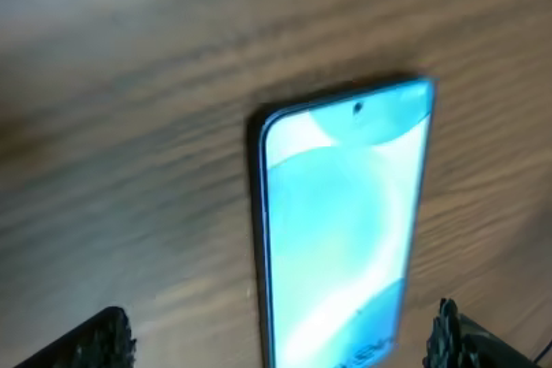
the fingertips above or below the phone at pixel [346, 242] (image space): below
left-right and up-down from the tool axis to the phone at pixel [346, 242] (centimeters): 2 to the right, 3 down
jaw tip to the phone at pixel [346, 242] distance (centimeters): 9
